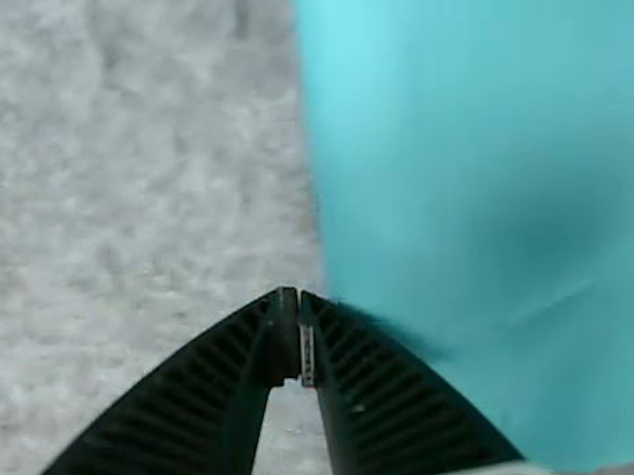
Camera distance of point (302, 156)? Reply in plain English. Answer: Relative to the camera, point (302, 156) sits at a depth of 13.5 centimeters.
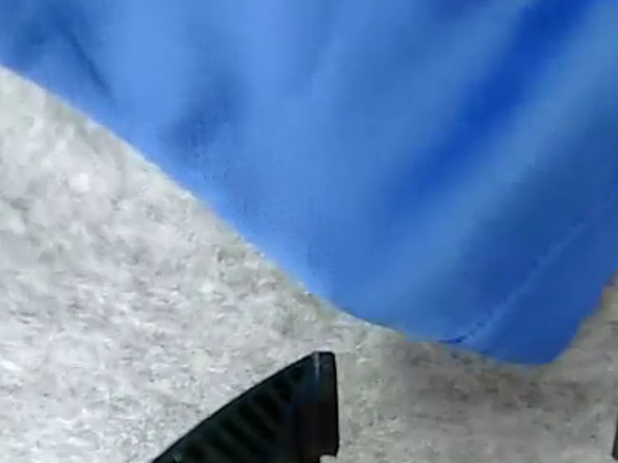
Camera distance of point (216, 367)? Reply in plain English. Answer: Relative to the camera, point (216, 367) sits at a depth of 15.5 centimeters.
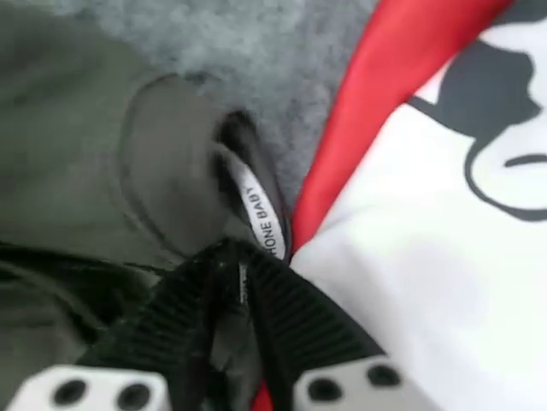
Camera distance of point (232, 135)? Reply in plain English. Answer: Relative to the camera, point (232, 135) sits at a depth of 11.0 centimeters.
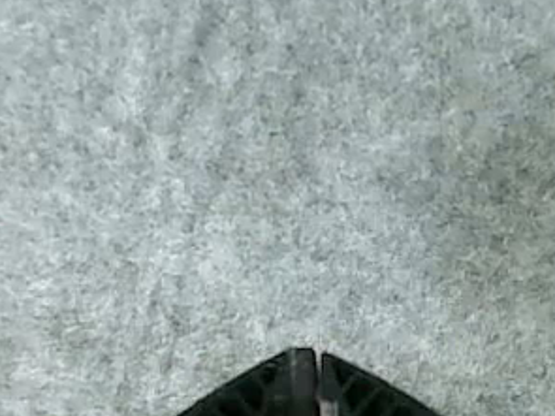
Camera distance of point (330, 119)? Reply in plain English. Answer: Relative to the camera, point (330, 119) sits at a depth of 15.7 centimeters.
